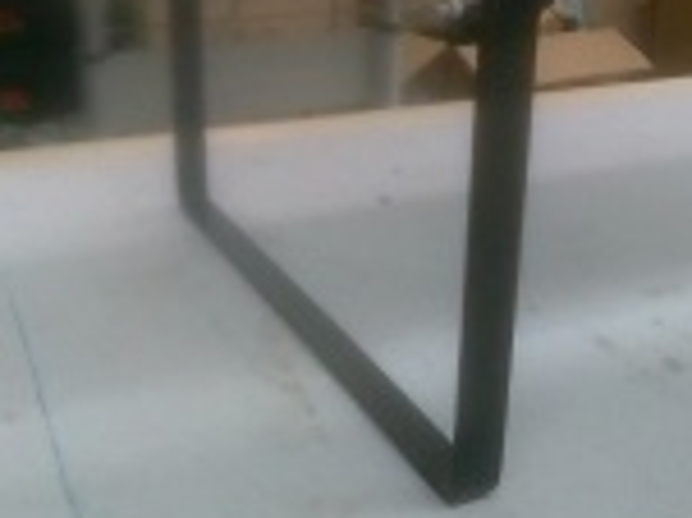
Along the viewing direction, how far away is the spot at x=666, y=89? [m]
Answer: roughly 0.55 meters
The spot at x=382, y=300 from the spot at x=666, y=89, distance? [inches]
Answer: roughly 12 inches
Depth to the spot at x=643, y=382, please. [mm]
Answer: roughly 266 millimeters
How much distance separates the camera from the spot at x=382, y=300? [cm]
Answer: roughly 31 centimeters
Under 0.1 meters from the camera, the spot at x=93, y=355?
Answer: no
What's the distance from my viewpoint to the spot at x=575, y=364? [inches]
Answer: roughly 11 inches
